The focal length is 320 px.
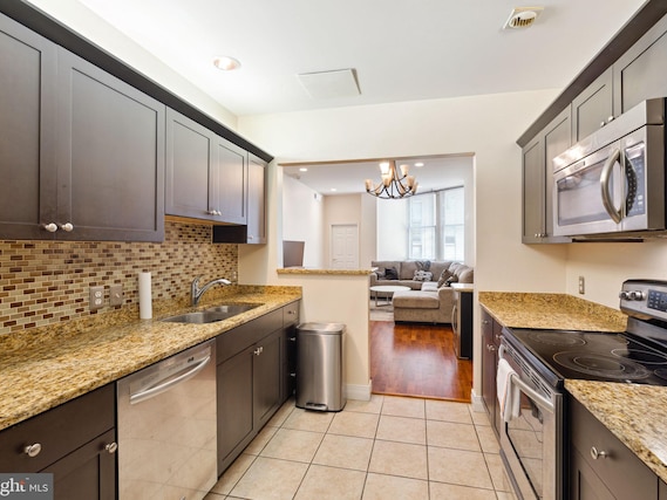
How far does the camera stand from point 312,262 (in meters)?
7.88

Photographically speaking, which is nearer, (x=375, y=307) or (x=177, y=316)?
(x=177, y=316)

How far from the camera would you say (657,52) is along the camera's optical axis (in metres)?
1.12

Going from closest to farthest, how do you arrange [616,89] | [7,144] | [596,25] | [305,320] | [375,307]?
[7,144] → [616,89] → [596,25] → [305,320] → [375,307]

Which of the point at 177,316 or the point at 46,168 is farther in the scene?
the point at 177,316

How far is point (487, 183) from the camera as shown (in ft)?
8.46

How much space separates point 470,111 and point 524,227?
3.45ft

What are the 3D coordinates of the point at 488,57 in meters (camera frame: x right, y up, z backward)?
(1.03, 1.27, -2.06)

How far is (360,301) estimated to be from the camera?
2.85 metres

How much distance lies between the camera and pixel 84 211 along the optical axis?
1371 mm

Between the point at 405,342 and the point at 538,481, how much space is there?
3283 millimetres

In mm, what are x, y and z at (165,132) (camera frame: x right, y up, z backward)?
(-926, 652, -1813)

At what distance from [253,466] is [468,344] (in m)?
2.79

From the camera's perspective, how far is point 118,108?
153 centimetres

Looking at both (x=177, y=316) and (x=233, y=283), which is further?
(x=233, y=283)

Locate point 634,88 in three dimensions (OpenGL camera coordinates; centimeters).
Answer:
(122, 66, -123)

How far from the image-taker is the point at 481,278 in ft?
8.43

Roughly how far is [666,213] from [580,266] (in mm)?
1386

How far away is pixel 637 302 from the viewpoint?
1.42m

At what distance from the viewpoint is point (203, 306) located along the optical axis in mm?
2449

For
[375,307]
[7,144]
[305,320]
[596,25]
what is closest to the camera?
[7,144]

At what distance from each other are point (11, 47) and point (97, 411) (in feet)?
4.16

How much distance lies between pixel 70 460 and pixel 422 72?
2705 mm
